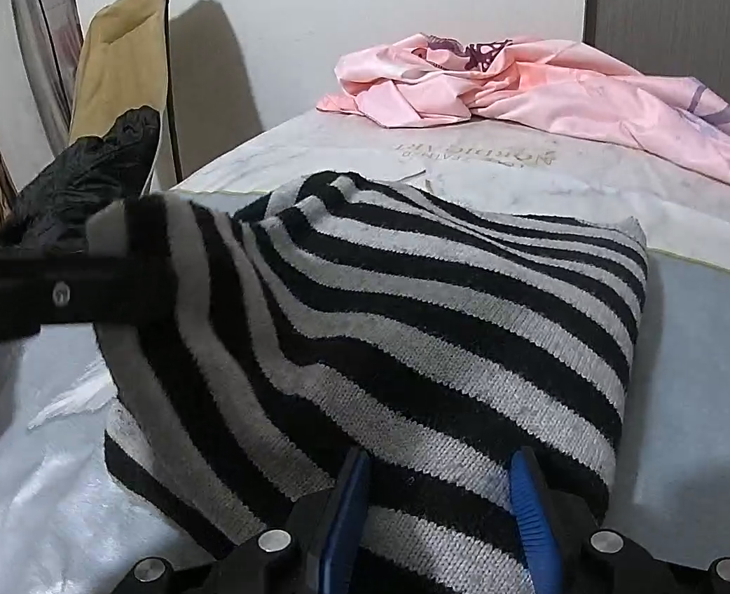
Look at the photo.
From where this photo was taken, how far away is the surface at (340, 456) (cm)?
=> 12.2
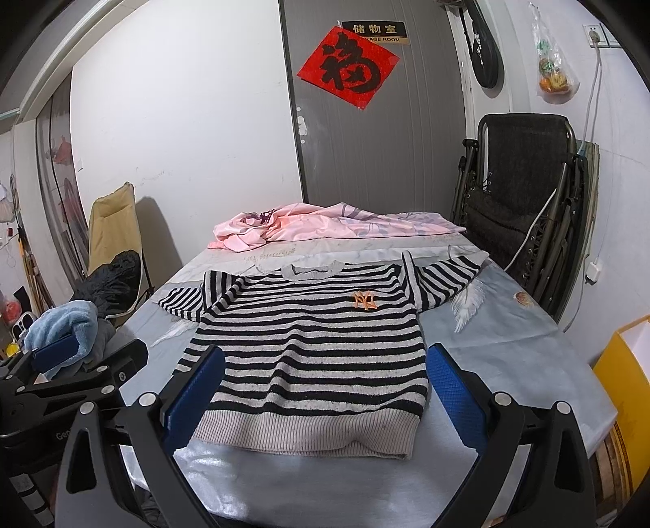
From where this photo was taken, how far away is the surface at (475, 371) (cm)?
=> 30.2
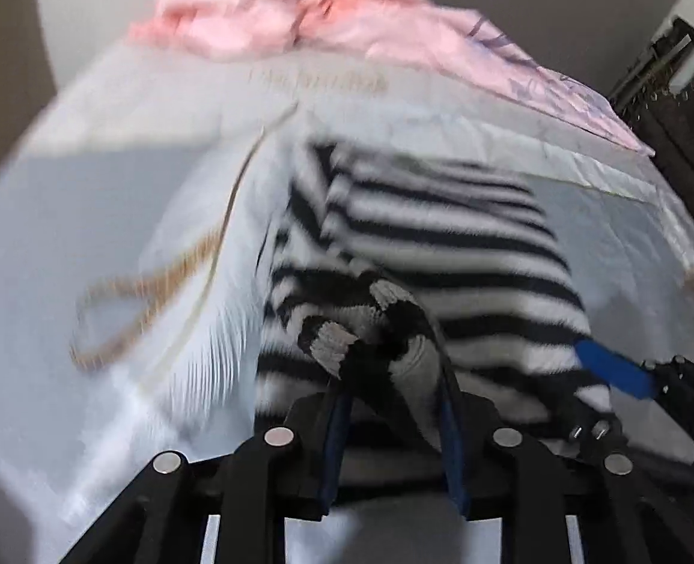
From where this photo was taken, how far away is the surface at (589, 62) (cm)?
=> 69.6
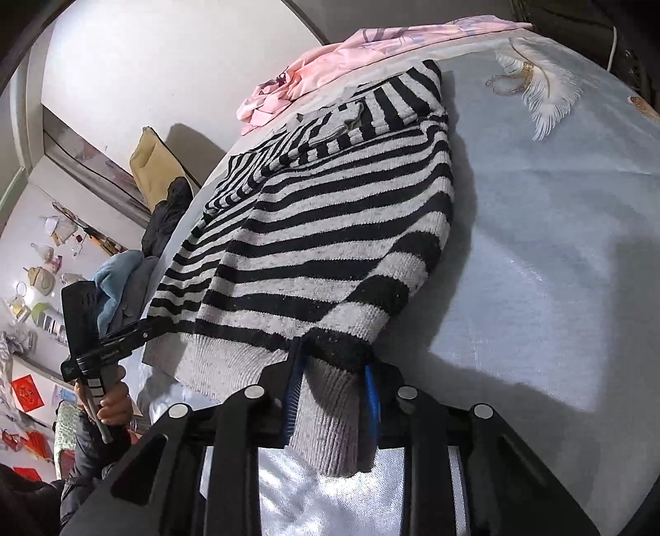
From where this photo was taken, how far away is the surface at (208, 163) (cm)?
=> 126.2
